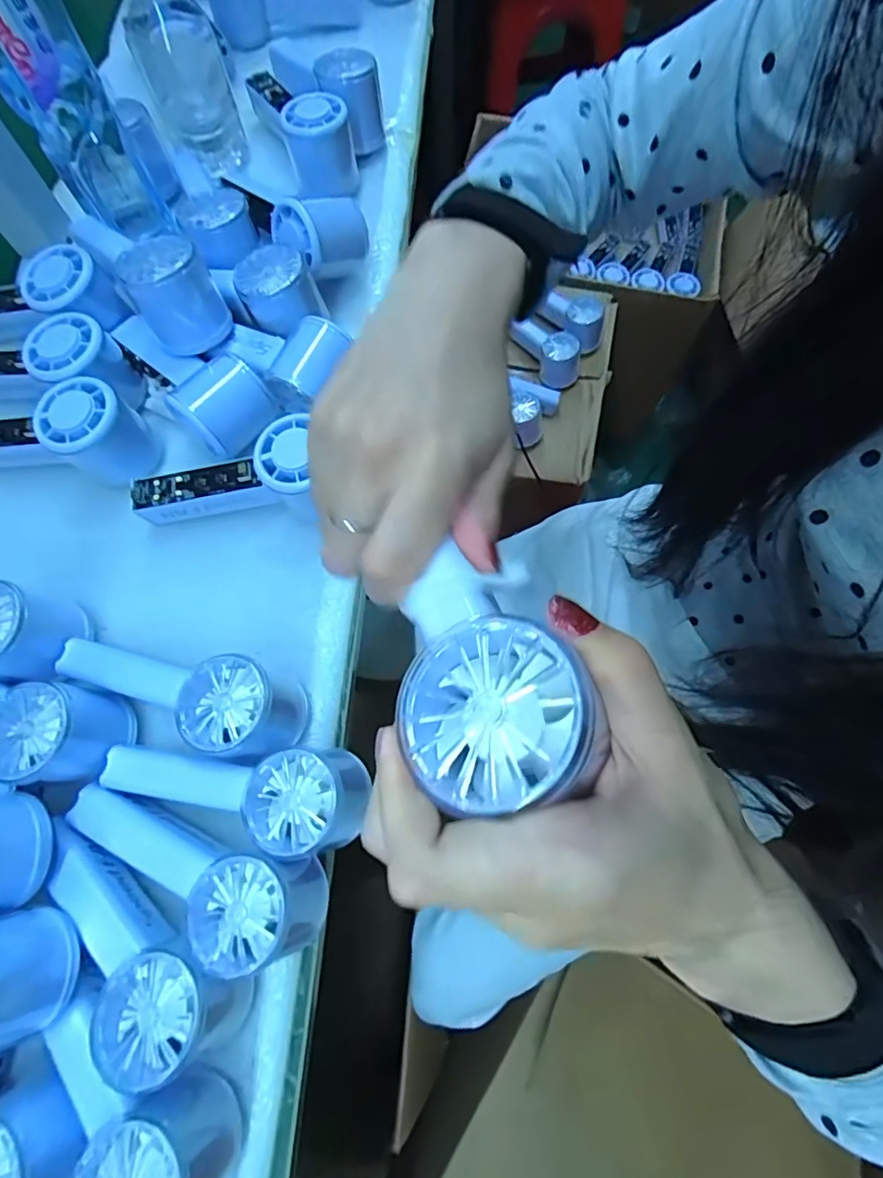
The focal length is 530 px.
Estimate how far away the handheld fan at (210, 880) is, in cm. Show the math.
Endpoints: (68, 821), (327, 910)
True span ≈ 15.3 cm
Span in the image = sqrt((327 - 68)^2 + (910 - 821)^2) = 274 px
Distance from the camera = focal length * true span / span in the image = 530 * 15.3 / 274 = 29.6 cm
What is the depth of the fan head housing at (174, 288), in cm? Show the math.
Endpoints: (141, 240), (208, 352)
True span ≈ 9.5 cm
Span in the image = sqrt((208 - 141)^2 + (352 - 240)^2) = 131 px
Distance from the camera = focal length * true span / span in the image = 530 * 9.5 / 131 = 38.4 cm
